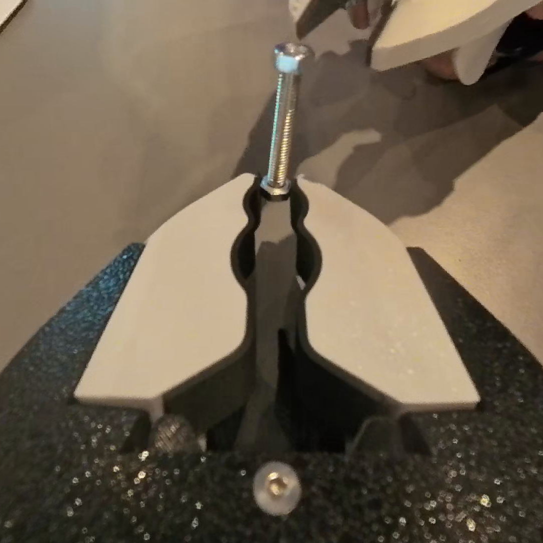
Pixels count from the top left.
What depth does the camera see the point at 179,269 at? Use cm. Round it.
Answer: Its depth is about 9 cm.
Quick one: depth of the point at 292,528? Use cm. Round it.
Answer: Around 5 cm.
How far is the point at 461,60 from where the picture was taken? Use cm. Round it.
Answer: Close to 11 cm.
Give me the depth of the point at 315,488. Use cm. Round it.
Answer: About 5 cm from the camera.
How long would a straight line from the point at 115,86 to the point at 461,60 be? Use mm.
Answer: It comes to 173 mm.
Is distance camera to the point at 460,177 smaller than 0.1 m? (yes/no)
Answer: No.
